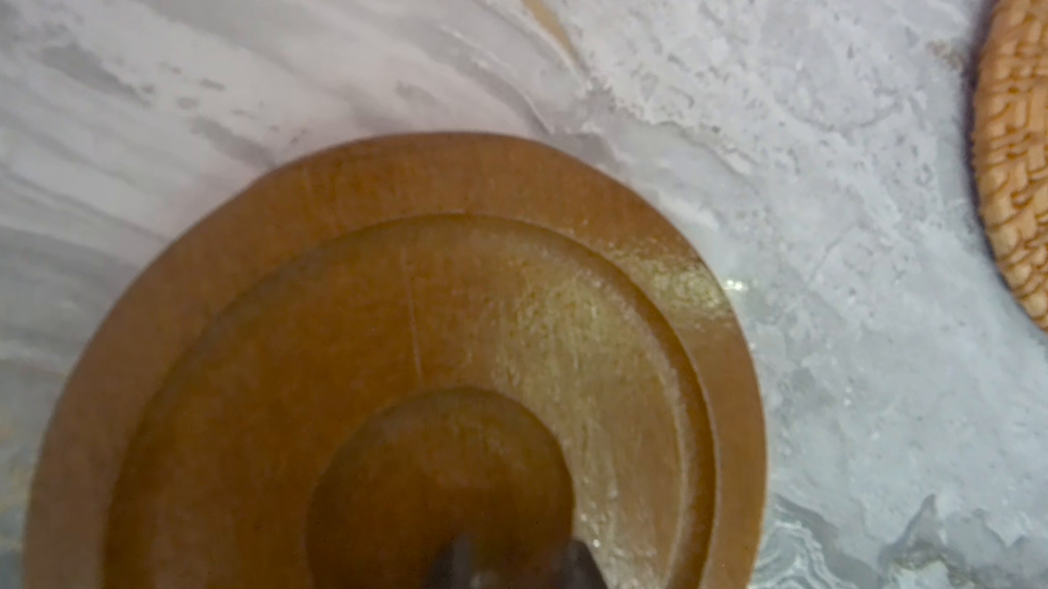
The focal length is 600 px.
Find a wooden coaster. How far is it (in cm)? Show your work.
Location: (434, 345)
Endpoints: (40, 458), (763, 447)
Size in pixels = √((763 - 40)² + (458 - 447)²) = 723 px
Actual size ≈ 10.9 cm
Depth = focal length · actual size / size in pixels = 600 · 10.9 / 723 = 9.0 cm
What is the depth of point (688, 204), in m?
0.107
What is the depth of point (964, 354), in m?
0.128
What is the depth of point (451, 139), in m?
0.088
